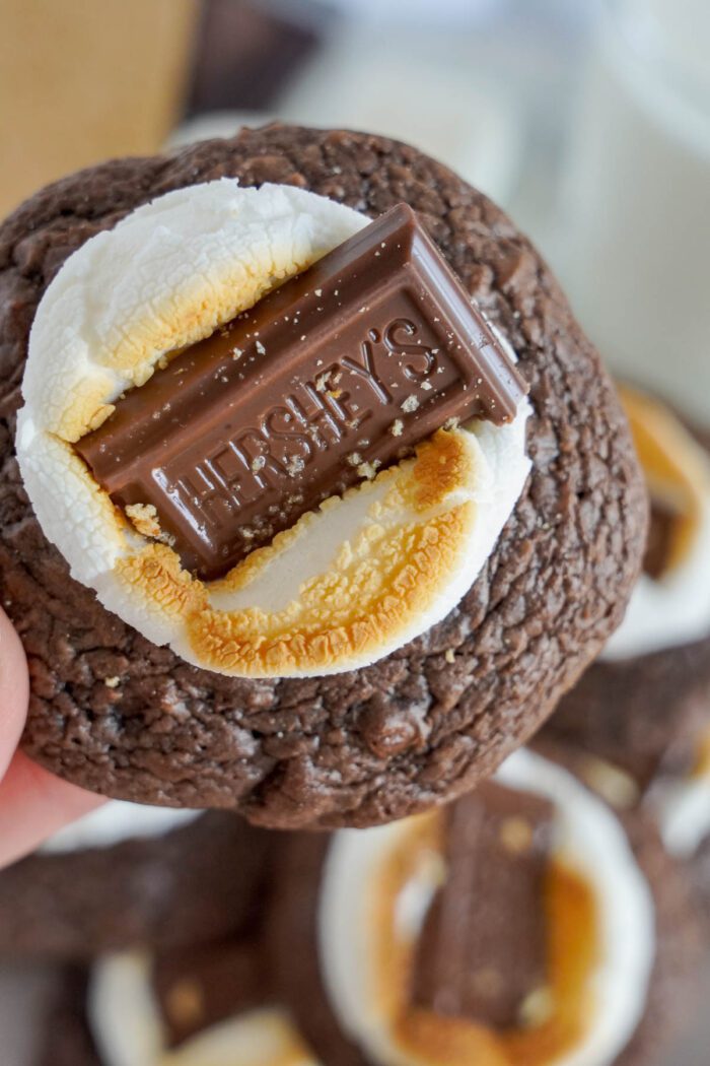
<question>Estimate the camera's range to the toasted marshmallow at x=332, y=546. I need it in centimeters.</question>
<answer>It's roughly 14.1cm from the lens.</answer>
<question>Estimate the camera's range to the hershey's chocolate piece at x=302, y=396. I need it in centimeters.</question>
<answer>It's roughly 13.7cm from the lens.</answer>
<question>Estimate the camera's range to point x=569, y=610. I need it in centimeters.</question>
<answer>It's roughly 14.7cm from the lens.</answer>
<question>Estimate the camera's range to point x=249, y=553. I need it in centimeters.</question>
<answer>It's roughly 14.3cm from the lens.</answer>
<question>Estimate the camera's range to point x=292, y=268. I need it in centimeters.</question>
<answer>It's roughly 13.8cm from the lens.</answer>
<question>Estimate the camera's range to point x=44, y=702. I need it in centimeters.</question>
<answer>It's roughly 14.7cm from the lens.</answer>
